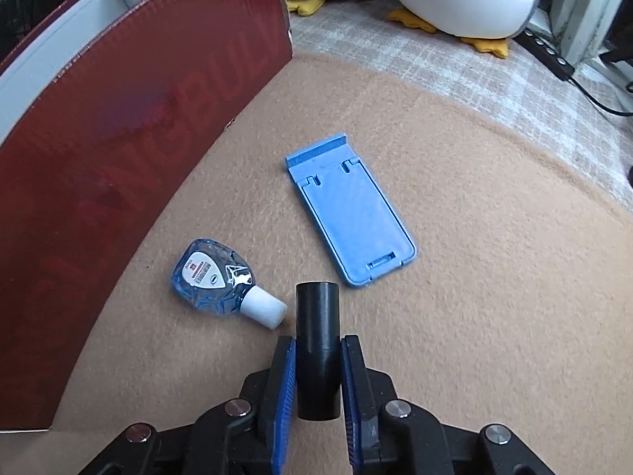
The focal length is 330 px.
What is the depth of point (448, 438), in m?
0.068
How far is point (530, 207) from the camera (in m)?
0.152
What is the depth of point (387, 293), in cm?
14.5
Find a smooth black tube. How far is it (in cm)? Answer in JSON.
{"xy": [317, 343], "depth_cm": 11.1}
